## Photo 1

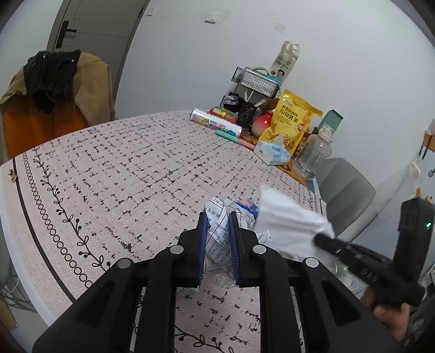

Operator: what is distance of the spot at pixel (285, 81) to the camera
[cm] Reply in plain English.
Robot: The camera is 87.3cm from the spot at pixel (285, 81).
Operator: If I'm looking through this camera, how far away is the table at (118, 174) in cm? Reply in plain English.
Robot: I'd say 27.8cm.
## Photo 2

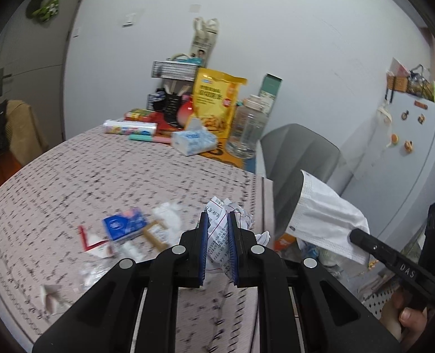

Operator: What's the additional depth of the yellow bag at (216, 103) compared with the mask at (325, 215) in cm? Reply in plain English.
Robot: The yellow bag at (216, 103) is farther by 48.3cm.
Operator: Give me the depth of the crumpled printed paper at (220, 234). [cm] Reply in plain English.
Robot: It's 11.5cm away.
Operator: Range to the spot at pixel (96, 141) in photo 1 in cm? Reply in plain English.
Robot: The depth is 31.5cm.
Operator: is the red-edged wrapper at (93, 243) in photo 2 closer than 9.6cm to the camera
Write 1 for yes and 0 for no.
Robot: 0
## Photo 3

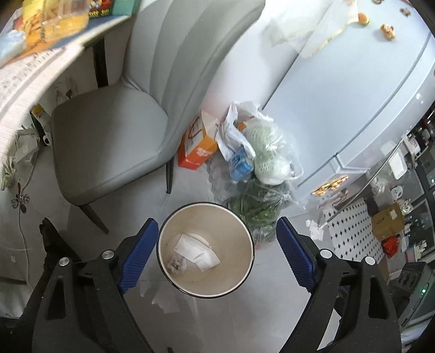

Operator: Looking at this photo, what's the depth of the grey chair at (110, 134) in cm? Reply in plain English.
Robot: Depth: 41.3cm.
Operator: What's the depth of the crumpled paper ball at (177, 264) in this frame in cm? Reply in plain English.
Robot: It's roughly 51.2cm from the lens.
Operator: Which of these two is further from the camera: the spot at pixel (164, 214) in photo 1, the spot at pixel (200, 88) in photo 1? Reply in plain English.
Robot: That would be the spot at pixel (200, 88) in photo 1.
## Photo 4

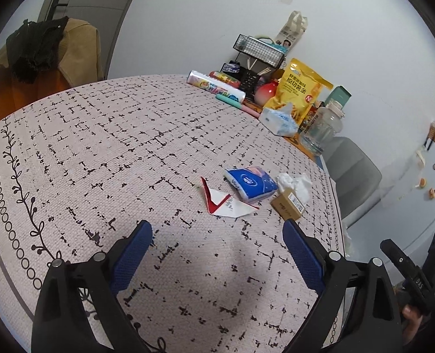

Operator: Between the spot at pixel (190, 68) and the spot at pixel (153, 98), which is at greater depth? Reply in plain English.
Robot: The spot at pixel (190, 68) is the more distant one.
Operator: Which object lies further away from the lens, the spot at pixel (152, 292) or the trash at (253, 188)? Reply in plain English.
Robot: I think the trash at (253, 188).
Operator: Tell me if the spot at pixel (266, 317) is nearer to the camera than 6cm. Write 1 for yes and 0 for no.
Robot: 0
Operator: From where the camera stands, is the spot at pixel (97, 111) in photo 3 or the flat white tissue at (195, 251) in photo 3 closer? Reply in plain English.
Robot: It's the spot at pixel (97, 111) in photo 3.
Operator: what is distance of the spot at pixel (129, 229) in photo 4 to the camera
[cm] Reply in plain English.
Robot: Looks like 13.8cm.
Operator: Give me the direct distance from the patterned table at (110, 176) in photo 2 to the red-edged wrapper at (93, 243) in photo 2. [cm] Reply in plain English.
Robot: 18.9cm
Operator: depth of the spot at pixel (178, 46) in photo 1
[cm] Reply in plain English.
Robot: The camera is 103.1cm from the spot at pixel (178, 46) in photo 1.
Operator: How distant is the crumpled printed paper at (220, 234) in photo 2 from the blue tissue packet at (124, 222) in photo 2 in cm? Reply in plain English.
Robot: My estimate is 20.8cm.
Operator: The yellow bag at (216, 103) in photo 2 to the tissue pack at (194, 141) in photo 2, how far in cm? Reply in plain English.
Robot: My estimate is 23.4cm.
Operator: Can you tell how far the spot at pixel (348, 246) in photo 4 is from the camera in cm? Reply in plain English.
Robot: Close to 79.1cm.
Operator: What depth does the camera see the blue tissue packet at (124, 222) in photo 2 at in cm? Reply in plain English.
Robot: Estimated at 24.8cm.
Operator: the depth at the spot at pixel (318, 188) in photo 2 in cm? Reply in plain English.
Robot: It's about 17.1cm away.
